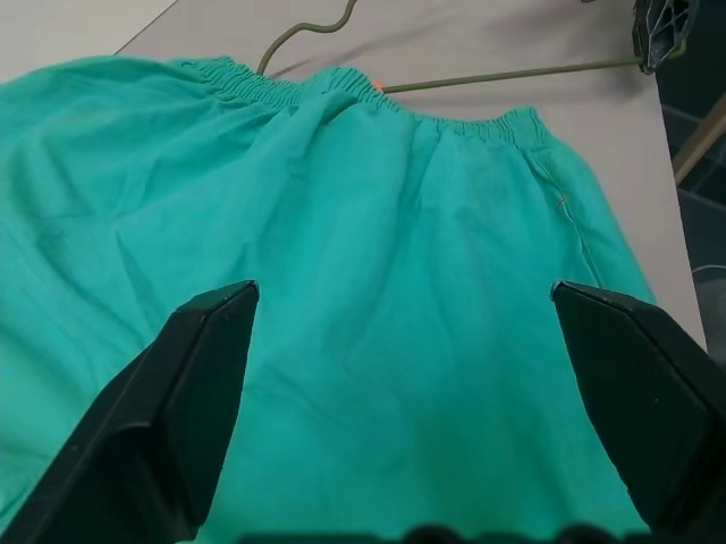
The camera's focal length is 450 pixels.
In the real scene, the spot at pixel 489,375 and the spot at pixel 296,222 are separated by 102 millimeters, point to point.
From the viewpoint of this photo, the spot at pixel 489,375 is 167 millimeters away.
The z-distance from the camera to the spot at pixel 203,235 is 193 millimeters.
